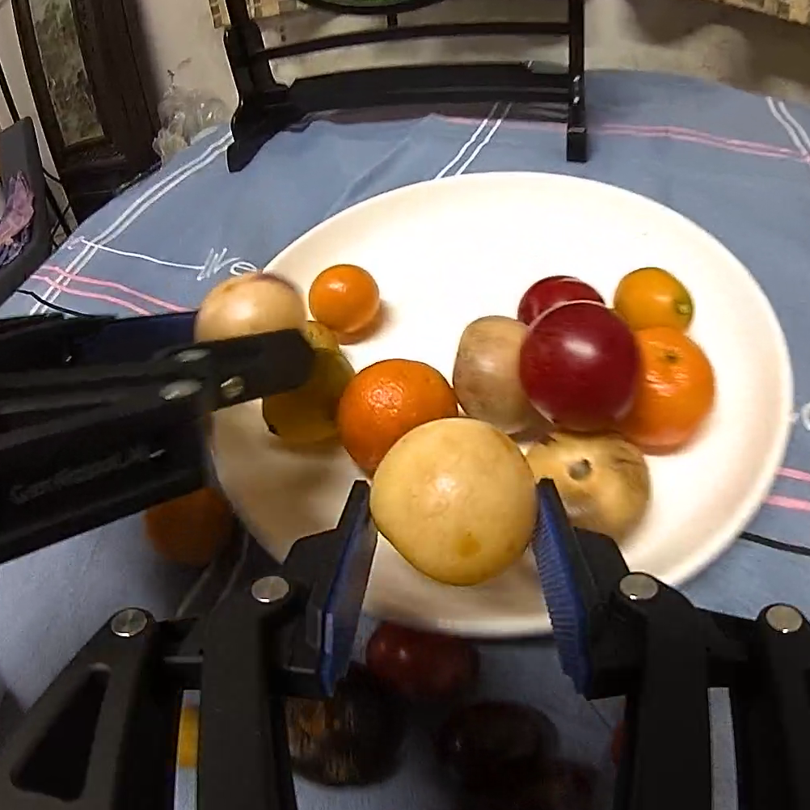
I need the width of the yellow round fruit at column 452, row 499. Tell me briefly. Just about 3.7 cm.
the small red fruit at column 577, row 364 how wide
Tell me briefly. Roughly 3.8 cm.
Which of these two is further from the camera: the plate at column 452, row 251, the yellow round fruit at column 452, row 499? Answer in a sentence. It would be the plate.
